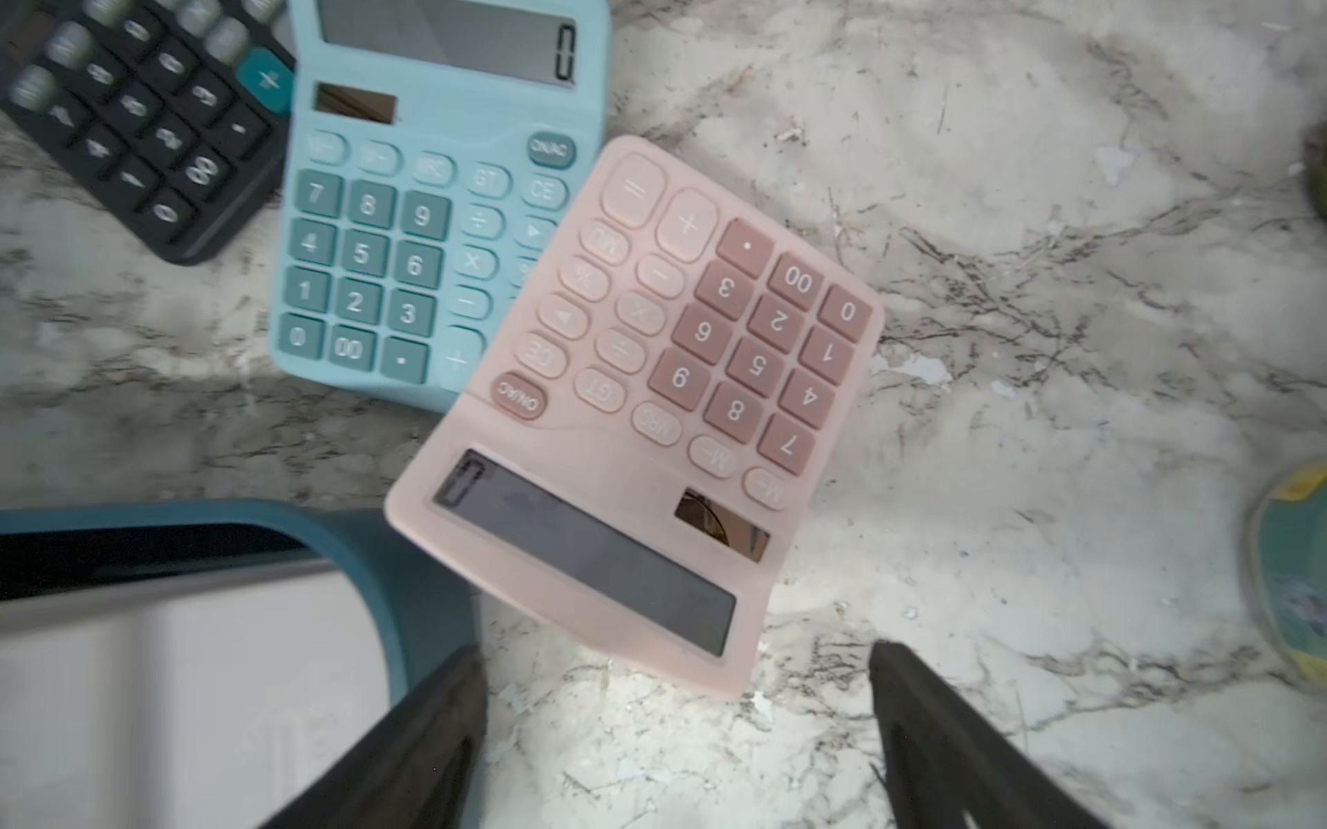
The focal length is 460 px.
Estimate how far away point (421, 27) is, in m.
0.163
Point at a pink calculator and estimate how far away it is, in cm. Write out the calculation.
Pixel: (615, 473)
Edge pixels: (502, 325), (803, 513)
Size in pixels = sqrt((803 - 502)^2 + (513 - 325)^2) = 355 px
True size: about 10.9 cm
Distance from the camera = focal length * true size / size in pixels = 460 * 10.9 / 355 = 14.1 cm
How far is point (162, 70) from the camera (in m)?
0.181
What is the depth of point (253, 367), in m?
0.195
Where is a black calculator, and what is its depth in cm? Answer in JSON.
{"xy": [149, 90], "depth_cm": 18.1}
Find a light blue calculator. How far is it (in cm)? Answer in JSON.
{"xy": [449, 105], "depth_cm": 16.5}
